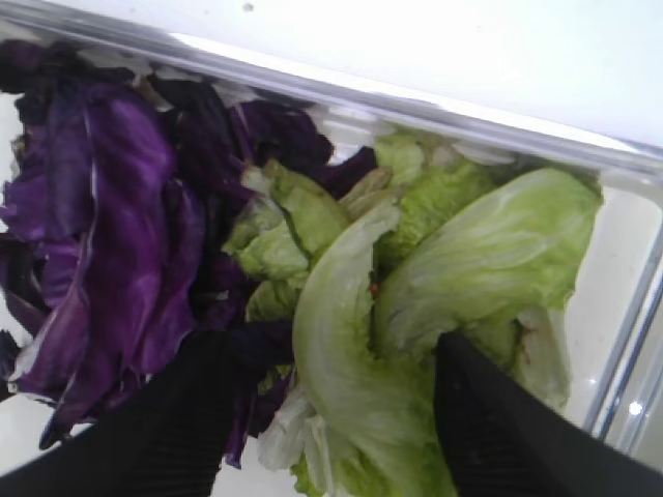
Query: Give me the depth of the surface at (x=98, y=26). Answer in centimetres. Return JSON.
Result: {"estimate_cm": 14}
Query: Is it more than 4 cm from the camera to the surface at (x=227, y=364)? Return JSON.
Result: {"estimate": true}
Query: Please report the distance between the lens and the surface at (x=104, y=397). Answer in centimetres. Return JSON.
Result: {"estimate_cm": 16}
Query: Next: the surface at (x=23, y=126) or the surface at (x=30, y=421), which is closer to the camera? Return JSON.
Result: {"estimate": "surface at (x=23, y=126)"}
Query: What's the depth to the surface at (x=42, y=128) (centimetres)? Return JSON.
Result: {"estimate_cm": 15}
Query: Between the surface at (x=104, y=397) and the surface at (x=30, y=421), what's the distance (centimetres)? Return JSON.
Result: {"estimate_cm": 7}
Query: How far off is the surface at (x=135, y=370) from whoever took this picture (centimetres)? Return JSON.
Result: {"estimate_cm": 16}
